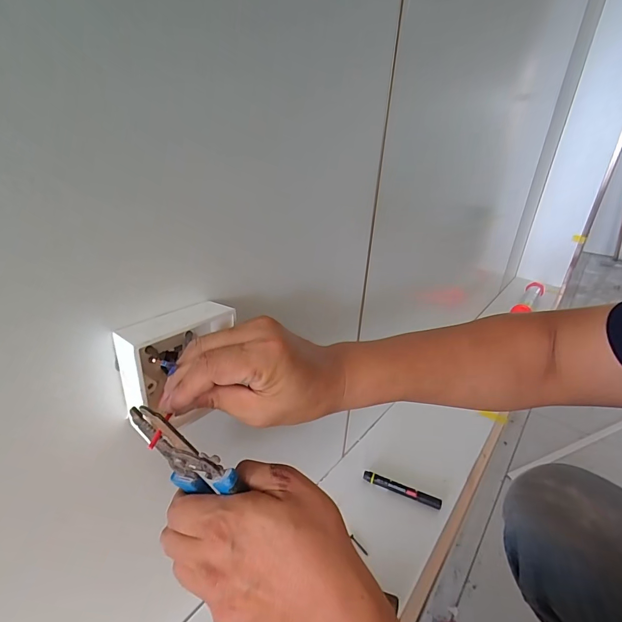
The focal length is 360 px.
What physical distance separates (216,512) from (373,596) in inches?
4.27

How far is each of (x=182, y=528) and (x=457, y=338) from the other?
27.0 cm

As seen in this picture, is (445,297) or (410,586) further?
(445,297)

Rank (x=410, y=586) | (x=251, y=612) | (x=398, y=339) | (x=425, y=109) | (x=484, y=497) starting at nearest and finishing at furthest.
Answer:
(x=251, y=612), (x=398, y=339), (x=410, y=586), (x=484, y=497), (x=425, y=109)

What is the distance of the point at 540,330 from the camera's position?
0.327m

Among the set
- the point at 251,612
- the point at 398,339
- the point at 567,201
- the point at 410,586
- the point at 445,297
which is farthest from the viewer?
the point at 567,201

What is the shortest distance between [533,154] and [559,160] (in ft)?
0.402

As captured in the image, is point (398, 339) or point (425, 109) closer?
point (398, 339)

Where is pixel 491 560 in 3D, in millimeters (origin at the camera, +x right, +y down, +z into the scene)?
(355, 492, 701)

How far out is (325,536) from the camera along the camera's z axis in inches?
9.03

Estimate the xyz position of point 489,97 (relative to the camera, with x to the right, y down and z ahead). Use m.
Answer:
(0.592, -0.706, 1.180)

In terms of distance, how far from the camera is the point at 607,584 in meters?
0.348

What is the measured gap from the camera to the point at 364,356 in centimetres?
30.8

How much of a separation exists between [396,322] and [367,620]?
3.708 ft

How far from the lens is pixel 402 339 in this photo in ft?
1.104

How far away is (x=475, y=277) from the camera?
144.5cm

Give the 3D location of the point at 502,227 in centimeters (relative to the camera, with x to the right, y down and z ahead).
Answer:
(86.7, -37.7, 161.5)

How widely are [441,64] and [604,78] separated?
658mm

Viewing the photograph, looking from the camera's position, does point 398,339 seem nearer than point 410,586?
Yes

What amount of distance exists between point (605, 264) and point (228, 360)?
2.476 meters

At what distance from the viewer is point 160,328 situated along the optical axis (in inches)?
9.93

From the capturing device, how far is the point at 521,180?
5.030ft

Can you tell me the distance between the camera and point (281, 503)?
0.777ft
